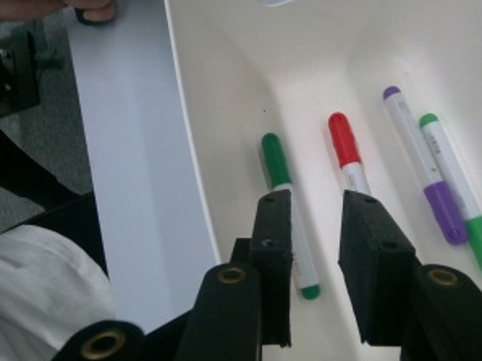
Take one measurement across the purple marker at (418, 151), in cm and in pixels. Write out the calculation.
Real span ≈ 13.5 cm
Opposite edges: (389, 88), (460, 243)
Apparent span = √((460 − 389)² + (243 − 88)²) = 170 px
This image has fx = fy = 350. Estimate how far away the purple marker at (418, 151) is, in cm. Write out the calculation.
Depth = focal length × real span / apparent span = 350 × 13.5 / 170 = 27.8 cm
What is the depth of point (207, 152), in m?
0.165
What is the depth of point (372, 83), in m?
0.301
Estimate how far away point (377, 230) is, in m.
0.080
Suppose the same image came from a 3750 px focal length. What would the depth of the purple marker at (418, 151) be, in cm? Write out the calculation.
Depth = focal length × real span / apparent span = 3750 × 13.5 / 170 = 297.8 cm
